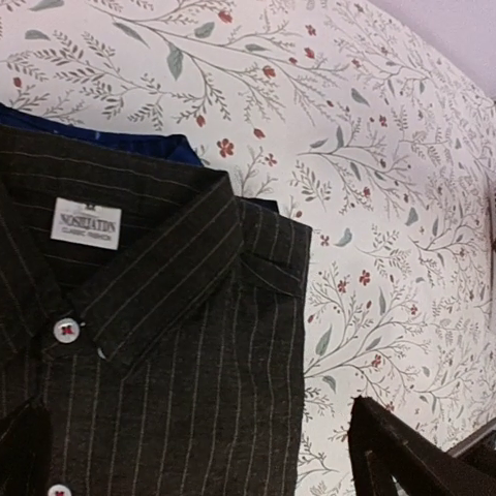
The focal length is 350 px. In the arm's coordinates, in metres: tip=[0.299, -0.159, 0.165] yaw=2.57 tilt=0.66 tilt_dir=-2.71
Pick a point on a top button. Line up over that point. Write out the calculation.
Top button: pixel (65, 330)
Going straight down, the gripper lands at: (145, 368)
Offset right in the picture ≈ -0.036 m
Offset up in the picture ≈ 0.019 m
Picture right, in the arm's axes = (cos(yaw), sin(yaw)) = (cos(2.57), sin(2.57)) = (-0.841, 0.541)
Picture up, in the arm's axes = (-sin(yaw), cos(yaw)) = (-0.541, -0.841)
Move = offset right × picture right + offset up × picture up = -0.036 × (-0.841, 0.541) + 0.019 × (-0.541, -0.841) = (0.020, -0.035) m
Target = tip + move = (0.299, -0.159) + (0.020, -0.035) = (0.319, -0.194) m
Distance to move = √(0.020² + (-0.035)²) = 0.040 m
Lined up before the move (within 0.02 m)? 0.040 ≥ 0.02, so no
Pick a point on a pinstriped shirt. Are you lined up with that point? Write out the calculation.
Pinstriped shirt: pixel (174, 397)
Going straight down, the gripper lands at: (145, 368)
Offset right in the picture ≈ 0.012 m
Offset up in the picture ≈ -0.015 m
Picture right, in the arm's axes = (cos(yaw), sin(yaw)) = (cos(2.57), sin(2.57)) = (-0.841, 0.541)
Picture up, in the arm's axes = (-sin(yaw), cos(yaw)) = (-0.541, -0.841)
Move = offset right × picture right + offset up × picture up = 0.012 × (-0.841, 0.541) + (-0.015) × (-0.541, -0.841) = (-0.002, 0.019) m
Target = tip + move = (0.299, -0.159) + (-0.002, 0.019) = (0.297, -0.140) m
Distance to move = √((-0.002)² + 0.019²) = 0.019 m
Lined up (within 0.02 m)? 0.019 < 0.02, so yes
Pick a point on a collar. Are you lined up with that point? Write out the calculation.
Collar: pixel (6, 295)
Going straight down, the gripper lands at: (145, 368)
Offset right in the picture ≈ -0.062 m
Offset up in the picture ≈ 0.034 m
Picture right, in the arm's axes = (cos(yaw), sin(yaw)) = (cos(2.57), sin(2.57)) = (-0.841, 0.541)
Picture up, in the arm's axes = (-sin(yaw), cos(yaw)) = (-0.541, -0.841)
Move = offset right × picture right + offset up × picture up = -0.062 × (-0.841, 0.541) + 0.034 × (-0.541, -0.841) = (0.034, -0.062) m
Target = tip + move = (0.299, -0.159) + (0.034, -0.062) = (0.333, -0.221) m
Distance to move = √(0.034² + (-0.062)²) = 0.071 m
Lined up (within 0.02 m)? 0.071 ≥ 0.02, so no
